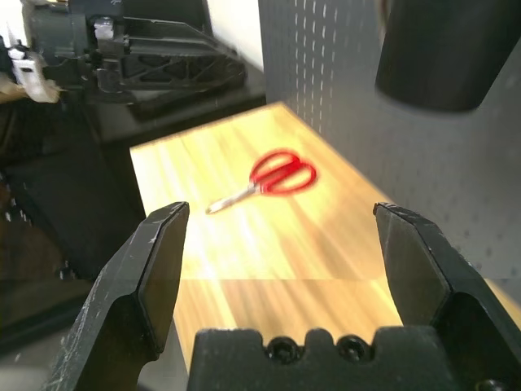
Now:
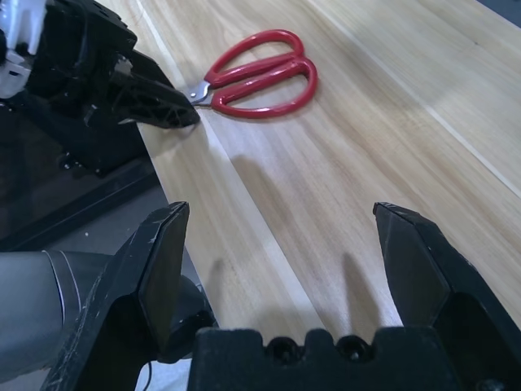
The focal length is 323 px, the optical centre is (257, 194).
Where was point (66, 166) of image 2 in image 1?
[61, 274]
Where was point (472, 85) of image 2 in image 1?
hidden
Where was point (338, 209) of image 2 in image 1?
hidden
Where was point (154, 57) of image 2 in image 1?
hidden
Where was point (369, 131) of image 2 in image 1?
[325, 298]
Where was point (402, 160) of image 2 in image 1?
[346, 323]
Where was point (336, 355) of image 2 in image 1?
on the gripper
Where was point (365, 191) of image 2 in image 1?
hidden
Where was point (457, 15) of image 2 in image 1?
hidden
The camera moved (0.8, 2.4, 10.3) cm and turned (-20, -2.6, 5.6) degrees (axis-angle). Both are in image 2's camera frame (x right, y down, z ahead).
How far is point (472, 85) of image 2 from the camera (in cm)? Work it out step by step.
Same point in image 1: hidden, so can't triangulate
Depth ≈ 21.9 cm
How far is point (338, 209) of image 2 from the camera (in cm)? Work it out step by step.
Same point in image 1: hidden, so can't triangulate
Depth ≈ 19.7 cm
